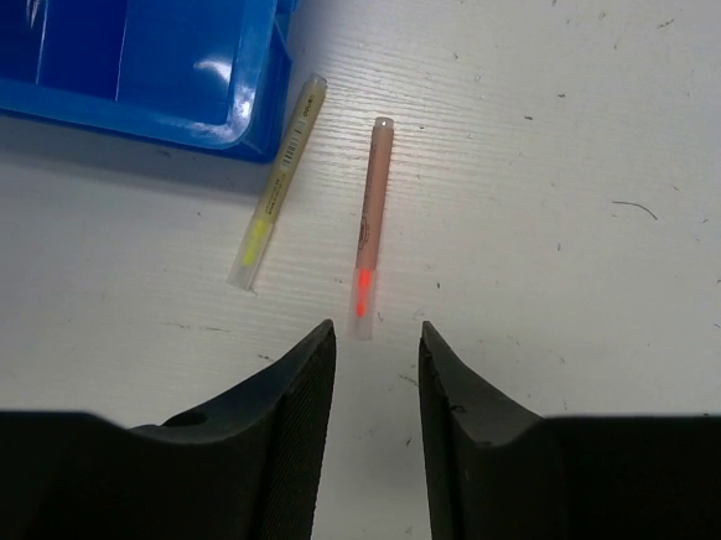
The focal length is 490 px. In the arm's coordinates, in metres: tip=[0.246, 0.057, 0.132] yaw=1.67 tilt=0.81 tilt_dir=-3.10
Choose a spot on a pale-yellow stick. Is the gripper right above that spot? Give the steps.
Pale-yellow stick: at (278, 185)
Spot straight below the gripper: (374, 291)
Offset right in the image: about -0.051 m
Offset up in the image: about 0.056 m
Image right, in the arm's axes = (cos(yaw), sin(yaw)) = (cos(1.67), sin(1.67)) = (-0.099, 0.995)
Image up, in the arm's axes = (-sin(yaw), cos(yaw)) = (-0.995, -0.099)
Move = offset right * image right + offset up * image up = -0.051 * (-0.099, 0.995) + 0.056 * (-0.995, -0.099) = (-0.051, -0.056) m
Target = tip + move = (0.246, 0.057) + (-0.051, -0.056) = (0.195, 0.001) m
Distance to move = sqrt((-0.051)^2 + (-0.056)^2) = 0.076 m
Lined up (within 0.02 m)? 0.076 >= 0.02, so no
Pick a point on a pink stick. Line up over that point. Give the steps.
Pink stick: at (369, 228)
Spot straight below the gripper: (374, 291)
Offset right in the image: about -0.003 m
Offset up in the image: about 0.034 m
Image right, in the arm's axes = (cos(yaw), sin(yaw)) = (cos(1.67), sin(1.67)) = (-0.099, 0.995)
Image up, in the arm's axes = (-sin(yaw), cos(yaw)) = (-0.995, -0.099)
Move = offset right * image right + offset up * image up = -0.003 * (-0.099, 0.995) + 0.034 * (-0.995, -0.099) = (-0.034, -0.006) m
Target = tip + move = (0.246, 0.057) + (-0.034, -0.006) = (0.212, 0.051) m
Distance to move = sqrt((-0.034)^2 + (-0.006)^2) = 0.035 m
Lined up to begin with (within 0.02 m)? 0.035 >= 0.02, so no
